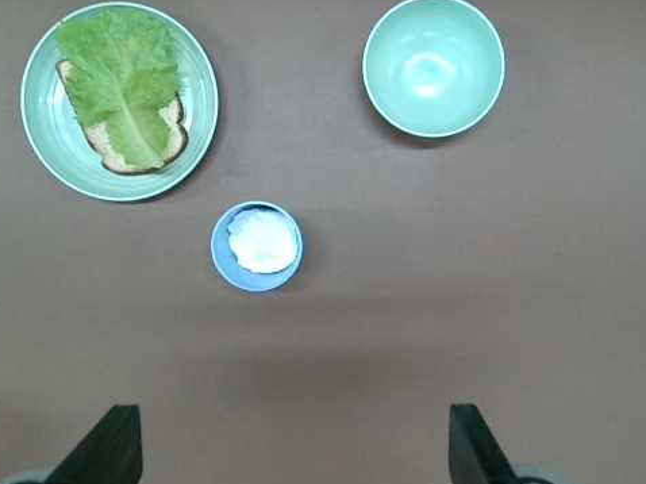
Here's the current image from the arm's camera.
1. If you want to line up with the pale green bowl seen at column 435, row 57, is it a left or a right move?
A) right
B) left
A) right
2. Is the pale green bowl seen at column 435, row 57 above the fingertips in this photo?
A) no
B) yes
B) yes
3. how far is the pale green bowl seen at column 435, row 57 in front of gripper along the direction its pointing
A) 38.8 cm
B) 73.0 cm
A) 38.8 cm
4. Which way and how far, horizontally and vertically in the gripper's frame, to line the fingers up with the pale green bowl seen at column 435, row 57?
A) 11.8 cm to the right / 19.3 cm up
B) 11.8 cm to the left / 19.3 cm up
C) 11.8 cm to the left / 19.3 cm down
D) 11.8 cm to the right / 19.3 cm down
A) 11.8 cm to the right / 19.3 cm up
